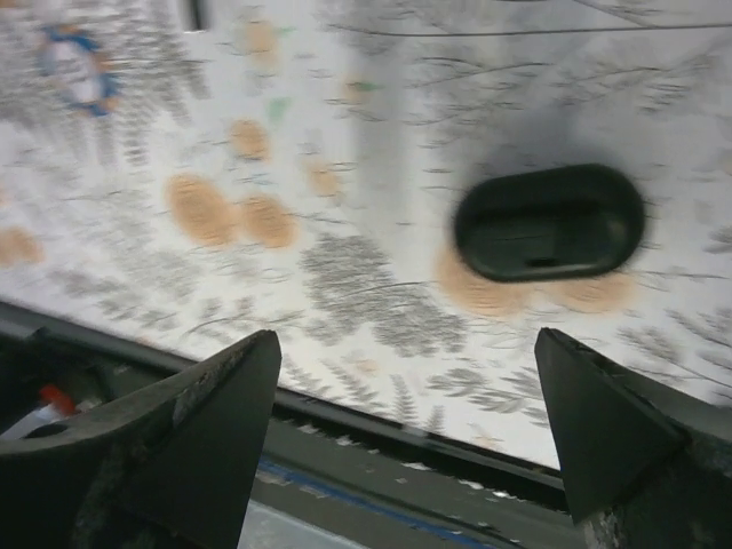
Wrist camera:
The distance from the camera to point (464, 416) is 25.3 cm.
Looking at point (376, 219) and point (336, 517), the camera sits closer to point (376, 219).
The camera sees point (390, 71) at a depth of 17.5 cm.
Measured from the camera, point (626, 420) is 8.5 cm away.
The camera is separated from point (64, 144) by 27.7 cm.
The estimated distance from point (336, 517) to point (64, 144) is 29.7 cm.
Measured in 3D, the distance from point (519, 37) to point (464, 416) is 18.0 cm.
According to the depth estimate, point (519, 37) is 15.1 cm from the camera.
